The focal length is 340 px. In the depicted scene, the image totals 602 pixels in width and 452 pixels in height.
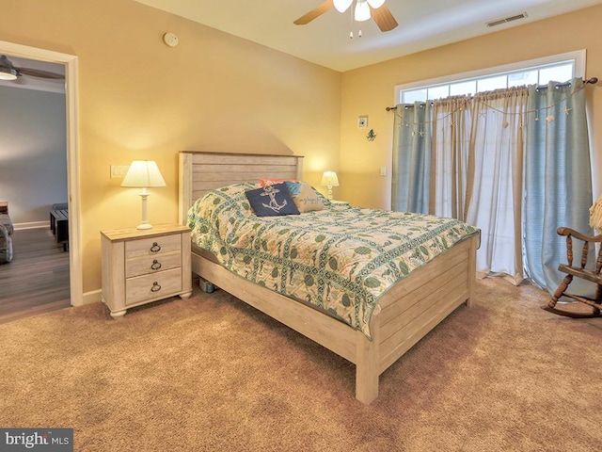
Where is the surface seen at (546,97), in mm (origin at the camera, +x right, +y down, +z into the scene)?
(2321, -1212, 3176)

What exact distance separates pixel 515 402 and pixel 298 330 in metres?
1.20

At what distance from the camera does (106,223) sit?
9.57ft

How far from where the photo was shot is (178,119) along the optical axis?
10.6 ft

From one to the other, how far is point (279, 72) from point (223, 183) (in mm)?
1610

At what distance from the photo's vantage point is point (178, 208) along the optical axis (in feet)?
10.9

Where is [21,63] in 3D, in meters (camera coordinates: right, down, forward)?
(-3.81, -2.21, 4.58)

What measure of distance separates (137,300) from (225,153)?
5.50ft

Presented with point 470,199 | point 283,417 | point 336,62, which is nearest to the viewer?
point 283,417

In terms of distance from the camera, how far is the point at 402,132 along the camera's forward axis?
4199 mm

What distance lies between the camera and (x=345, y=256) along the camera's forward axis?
1.81 m

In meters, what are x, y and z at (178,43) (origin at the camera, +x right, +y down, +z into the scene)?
(-1.15, -1.70, 3.15)

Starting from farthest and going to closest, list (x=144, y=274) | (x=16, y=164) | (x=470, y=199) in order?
(x=16, y=164) > (x=470, y=199) > (x=144, y=274)

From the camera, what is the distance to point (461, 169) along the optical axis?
3775 millimetres

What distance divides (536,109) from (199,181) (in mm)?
3346

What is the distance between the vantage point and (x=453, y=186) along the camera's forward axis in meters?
3.83

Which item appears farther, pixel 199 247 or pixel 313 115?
pixel 313 115

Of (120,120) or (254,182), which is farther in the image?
(254,182)

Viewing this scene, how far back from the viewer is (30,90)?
6.20m

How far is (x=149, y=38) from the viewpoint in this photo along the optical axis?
117 inches

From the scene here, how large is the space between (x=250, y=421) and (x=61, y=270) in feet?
10.7

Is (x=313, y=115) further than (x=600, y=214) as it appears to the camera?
Yes

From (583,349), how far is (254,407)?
2151 mm
